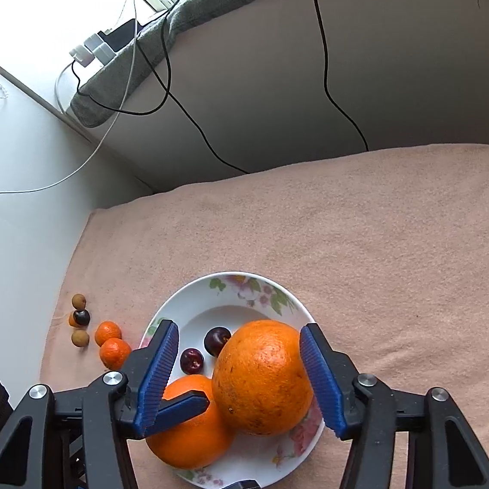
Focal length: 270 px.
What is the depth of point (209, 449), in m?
0.140
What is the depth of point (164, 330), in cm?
10.6
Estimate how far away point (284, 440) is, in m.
0.146
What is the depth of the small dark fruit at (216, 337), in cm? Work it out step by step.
Physical size ≈ 2.5 cm
Edges: (207, 352), (224, 327)
Apparent size = sqrt((224 - 207)^2 + (352 - 327)^2) = 30 px
Depth = focal length * physical size / apparent size = 270 * 2.5 / 30 = 22.5 cm
